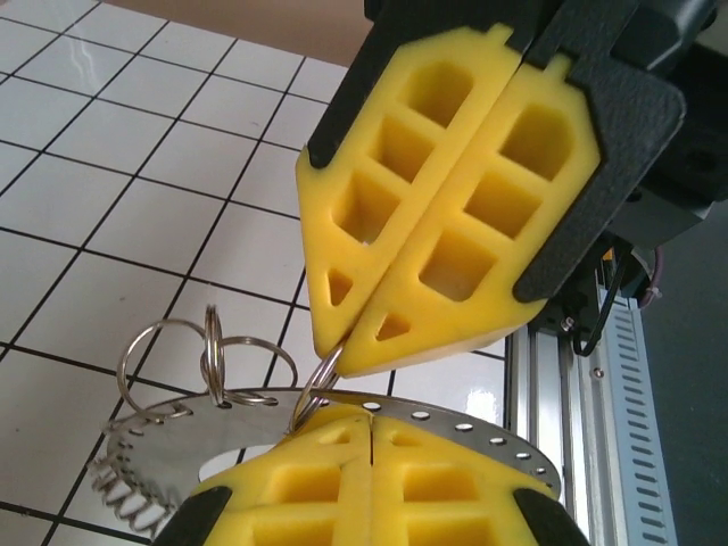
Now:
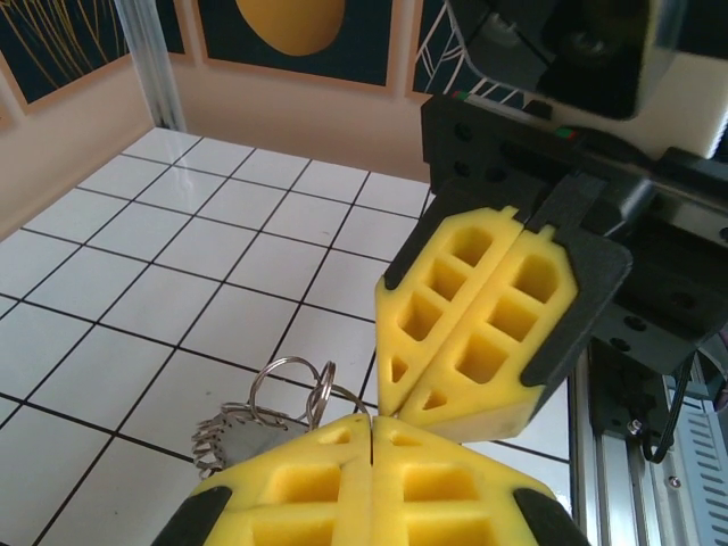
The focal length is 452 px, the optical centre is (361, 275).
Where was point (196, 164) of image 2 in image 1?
[94, 35]
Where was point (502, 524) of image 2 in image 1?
on the gripper
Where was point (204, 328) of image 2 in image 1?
[113, 227]
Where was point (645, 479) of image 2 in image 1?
[573, 371]
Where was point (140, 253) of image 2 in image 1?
[27, 139]
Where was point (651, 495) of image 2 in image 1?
[577, 386]
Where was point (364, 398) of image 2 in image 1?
[298, 301]
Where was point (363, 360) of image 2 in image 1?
[297, 261]
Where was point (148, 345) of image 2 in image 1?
[44, 246]
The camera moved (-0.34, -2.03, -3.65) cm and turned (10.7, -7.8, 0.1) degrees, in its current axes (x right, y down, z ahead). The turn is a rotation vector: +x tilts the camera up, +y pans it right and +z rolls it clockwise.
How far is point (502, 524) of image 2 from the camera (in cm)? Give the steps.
Same point in image 1: it moves with the camera, so can't triangulate
Depth ≈ 5.7 cm
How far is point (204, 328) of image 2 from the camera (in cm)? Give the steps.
Same point in image 1: (113, 227)
Lens distortion: small
Corrected for the turn = (113, 227) rotated by (-10.7, 7.8, -0.1) degrees = (188, 312)
Shift in x = 188 − 204 = -16 px
Pixels from centre = 188 − 361 = -173 px
Depth = (focal length × move right − pixels from centre × move ahead) ÷ shift = (452 × (-0.34) − (-173) × (-3.65)) ÷ (-16) = (-153.68 − 631.45) ÷ (-16) = -785.13 ÷ (-16) = 49.1 cm
